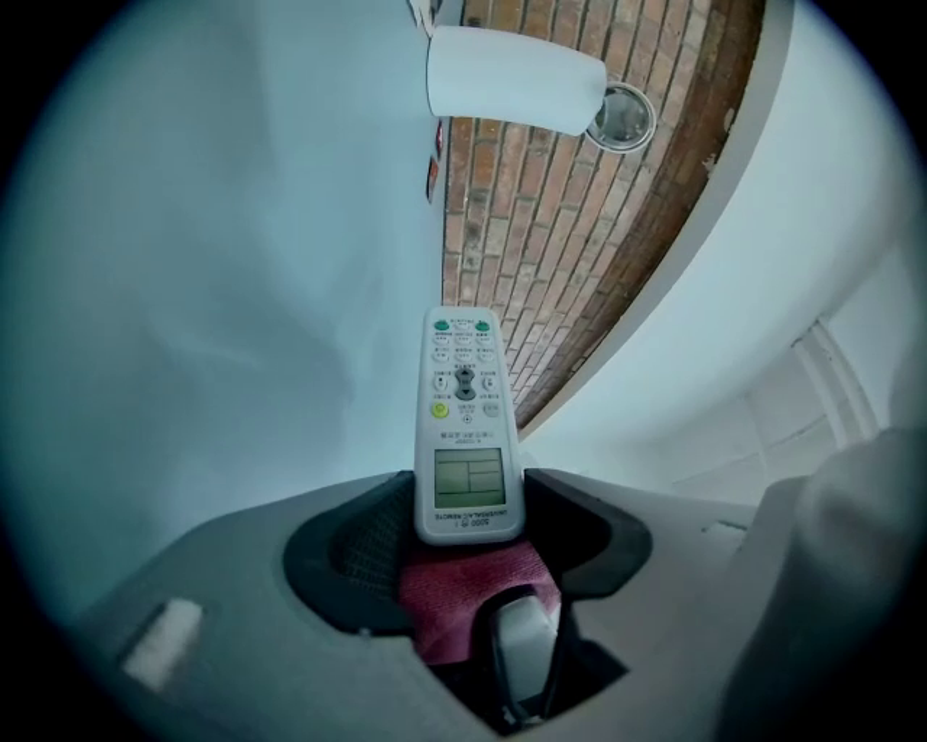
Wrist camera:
Please check if the white remote control at x=465, y=419's width goes beyond 0.056 m.
1. No
2. Yes
-> 1
